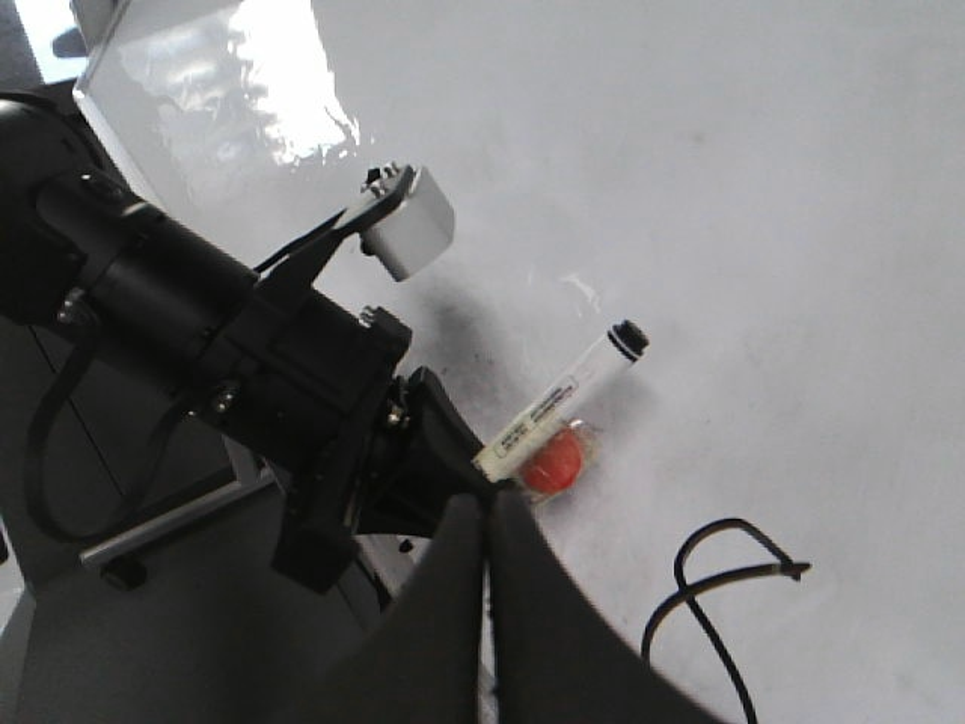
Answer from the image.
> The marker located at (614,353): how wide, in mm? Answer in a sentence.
The marker located at (614,353) is roughly 14 millimeters across.
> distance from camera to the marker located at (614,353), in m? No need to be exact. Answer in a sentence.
Along the camera's viewing axis, the marker located at (614,353) is 0.26 meters out.
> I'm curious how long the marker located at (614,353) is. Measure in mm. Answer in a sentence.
Lengthwise, the marker located at (614,353) comes in at around 81 millimeters.
